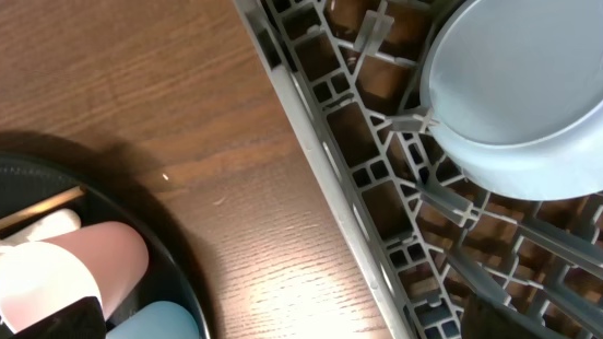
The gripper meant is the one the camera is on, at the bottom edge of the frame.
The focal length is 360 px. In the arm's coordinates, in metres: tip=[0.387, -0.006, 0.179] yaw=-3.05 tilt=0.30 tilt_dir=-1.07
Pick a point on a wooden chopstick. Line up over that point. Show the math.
Wooden chopstick: at (58, 200)
Going straight down, the gripper lands at: (312, 202)
Gap right in the image: about -0.211 m
Gap up in the image: about -0.003 m
Image right, in the arm's axes = (cos(yaw), sin(yaw)) = (cos(-3.05), sin(-3.05)) = (-0.996, -0.091)
Image up, in the arm's axes = (-sin(yaw), cos(yaw)) = (0.091, -0.996)
Move = gap right * image right + gap up * image up = -0.211 * (-0.996, -0.091) + (-0.003) * (0.091, -0.996) = (0.210, 0.022) m
Goal = tip + move = (0.387, -0.006) + (0.210, 0.022) = (0.597, 0.016) m
Length of the move = sqrt(0.210^2 + 0.022^2) = 0.211 m
Lined up before the move (within 0.02 m)? 0.211 >= 0.02, so no
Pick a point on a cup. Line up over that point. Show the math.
Cup: at (86, 262)
Going straight down, the gripper lands at: (312, 202)
Gap right in the image: about -0.135 m
Gap up in the image: about -0.028 m
Image right, in the arm's axes = (cos(yaw), sin(yaw)) = (cos(-3.05), sin(-3.05)) = (-0.996, -0.091)
Image up, in the arm's axes = (-sin(yaw), cos(yaw)) = (0.091, -0.996)
Move = gap right * image right + gap up * image up = -0.135 * (-0.996, -0.091) + (-0.028) * (0.091, -0.996) = (0.132, 0.040) m
Goal = tip + move = (0.387, -0.006) + (0.132, 0.040) = (0.519, 0.034) m
Length of the move = sqrt(0.132^2 + 0.040^2) = 0.138 m
Lined up before the move (within 0.02 m)? 0.138 >= 0.02, so no
